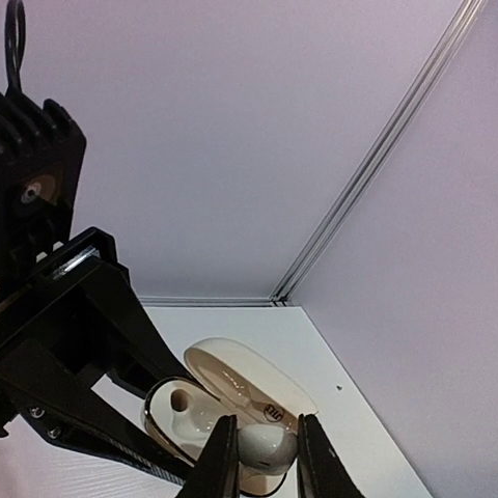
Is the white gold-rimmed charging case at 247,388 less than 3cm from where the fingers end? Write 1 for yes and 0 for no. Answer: 1
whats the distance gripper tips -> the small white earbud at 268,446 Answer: ~1.4cm
